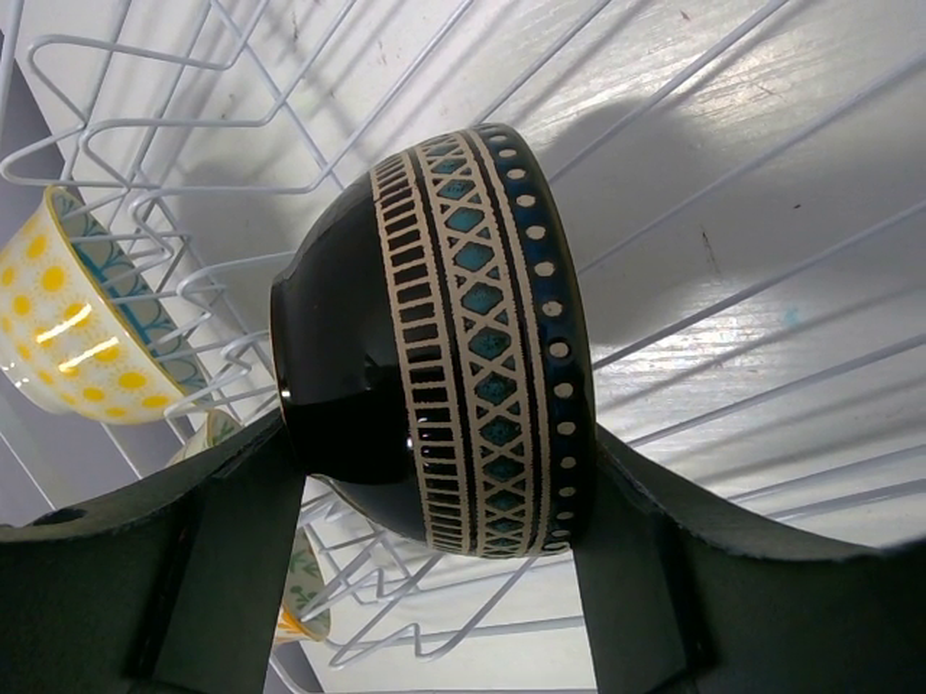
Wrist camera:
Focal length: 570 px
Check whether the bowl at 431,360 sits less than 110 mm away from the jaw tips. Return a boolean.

true

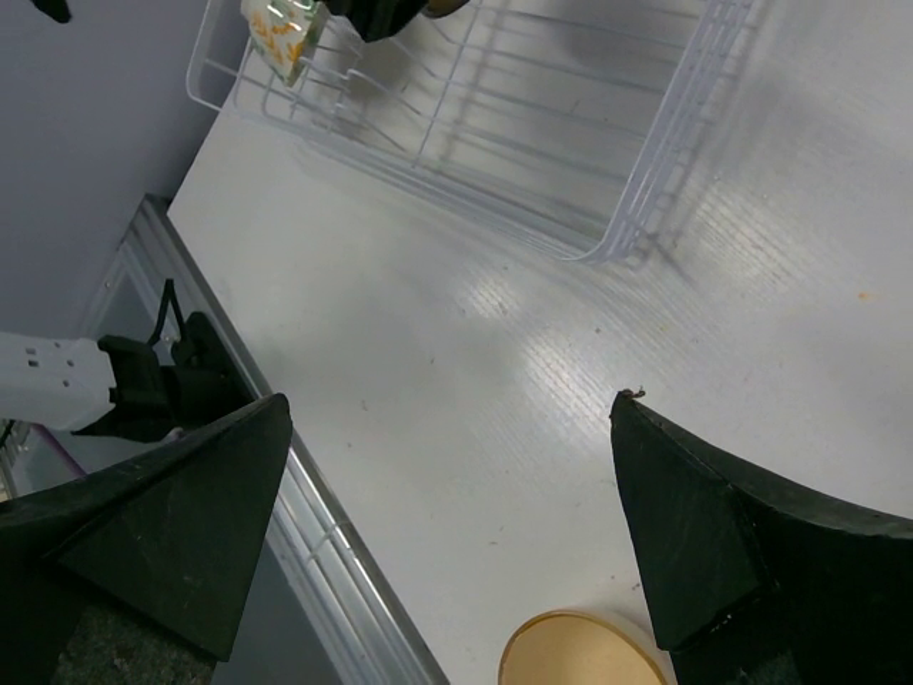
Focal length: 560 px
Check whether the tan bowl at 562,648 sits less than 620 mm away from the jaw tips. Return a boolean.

true

